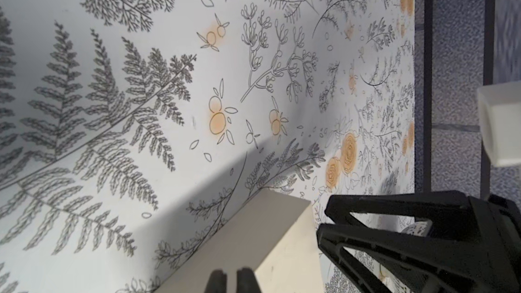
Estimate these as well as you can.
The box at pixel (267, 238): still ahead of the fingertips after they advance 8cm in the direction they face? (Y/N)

N

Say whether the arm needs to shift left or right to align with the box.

right

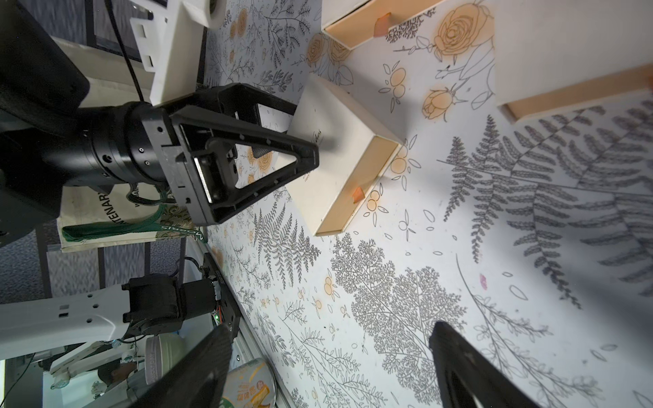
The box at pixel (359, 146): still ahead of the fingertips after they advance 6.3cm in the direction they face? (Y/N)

Y

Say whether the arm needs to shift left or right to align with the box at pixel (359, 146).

right

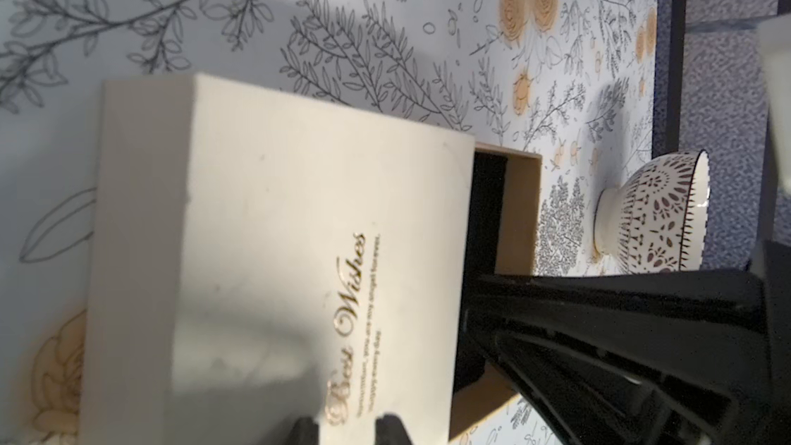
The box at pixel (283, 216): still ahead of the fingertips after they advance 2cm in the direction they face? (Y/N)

N

